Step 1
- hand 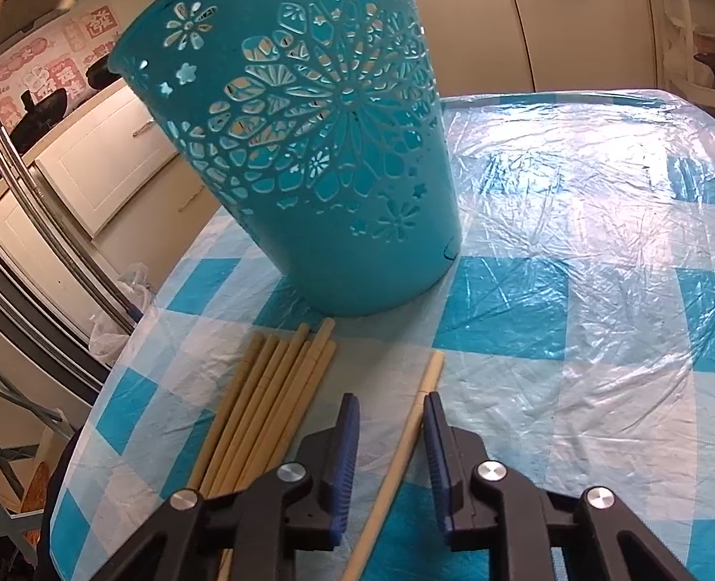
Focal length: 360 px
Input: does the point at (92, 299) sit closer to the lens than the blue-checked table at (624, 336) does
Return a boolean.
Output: false
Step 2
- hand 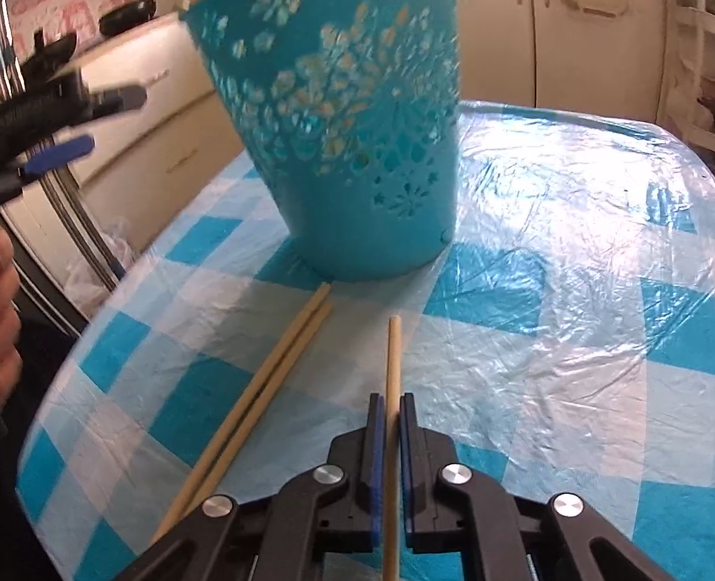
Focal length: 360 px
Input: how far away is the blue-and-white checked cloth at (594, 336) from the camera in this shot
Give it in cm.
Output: 13.5
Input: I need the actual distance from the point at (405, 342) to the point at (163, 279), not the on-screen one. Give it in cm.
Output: 19.5
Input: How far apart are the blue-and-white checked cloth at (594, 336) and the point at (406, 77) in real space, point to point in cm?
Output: 13.6
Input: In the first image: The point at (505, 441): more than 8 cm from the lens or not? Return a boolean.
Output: true
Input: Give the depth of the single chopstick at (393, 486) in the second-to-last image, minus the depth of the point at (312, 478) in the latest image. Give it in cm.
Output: 3.5
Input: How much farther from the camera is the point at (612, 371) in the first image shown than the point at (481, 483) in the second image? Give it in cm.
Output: 3.4
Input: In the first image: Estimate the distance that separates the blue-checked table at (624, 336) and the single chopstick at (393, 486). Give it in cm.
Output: 10.6
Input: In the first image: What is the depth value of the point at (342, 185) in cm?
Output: 12.0
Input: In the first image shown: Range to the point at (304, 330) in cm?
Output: 17.9
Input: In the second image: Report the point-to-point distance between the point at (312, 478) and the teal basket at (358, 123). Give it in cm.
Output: 11.8
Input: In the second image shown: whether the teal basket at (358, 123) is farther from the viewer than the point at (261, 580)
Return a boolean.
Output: true
